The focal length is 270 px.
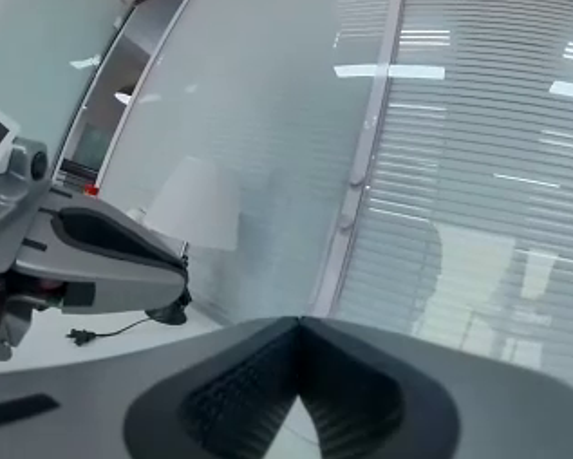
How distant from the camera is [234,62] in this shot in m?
0.794

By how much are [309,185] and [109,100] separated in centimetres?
154.6

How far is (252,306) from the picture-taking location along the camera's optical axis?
60.5cm

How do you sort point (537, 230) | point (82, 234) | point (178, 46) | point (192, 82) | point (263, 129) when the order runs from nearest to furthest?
point (82, 234) → point (537, 230) → point (263, 129) → point (192, 82) → point (178, 46)

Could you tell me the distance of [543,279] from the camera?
37.2 centimetres

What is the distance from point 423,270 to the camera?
47.6 centimetres

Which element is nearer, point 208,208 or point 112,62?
point 208,208

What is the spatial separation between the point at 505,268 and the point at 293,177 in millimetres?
469

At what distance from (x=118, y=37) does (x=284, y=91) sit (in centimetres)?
174.2

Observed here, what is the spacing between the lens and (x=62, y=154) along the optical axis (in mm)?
1409

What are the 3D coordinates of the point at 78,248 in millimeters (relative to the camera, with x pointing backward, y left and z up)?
(-128, 111, -13)

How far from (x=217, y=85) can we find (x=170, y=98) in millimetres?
230

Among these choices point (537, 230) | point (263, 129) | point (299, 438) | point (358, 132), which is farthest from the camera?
point (263, 129)

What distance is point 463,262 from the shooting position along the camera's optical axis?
1.457 ft

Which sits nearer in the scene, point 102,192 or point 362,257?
point 362,257

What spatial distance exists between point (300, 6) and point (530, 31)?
27.35 inches

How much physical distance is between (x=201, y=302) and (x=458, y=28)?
0.938 metres

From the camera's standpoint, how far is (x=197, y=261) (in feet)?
2.271

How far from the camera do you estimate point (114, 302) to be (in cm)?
13.6

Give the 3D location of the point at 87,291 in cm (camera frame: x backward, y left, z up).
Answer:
(-12.3, 10.0, -3.4)

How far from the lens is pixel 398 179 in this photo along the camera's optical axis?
51.7 cm

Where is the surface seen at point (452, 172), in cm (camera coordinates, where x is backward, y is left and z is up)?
(-46.9, -32.4, 10.4)

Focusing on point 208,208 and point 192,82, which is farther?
point 192,82
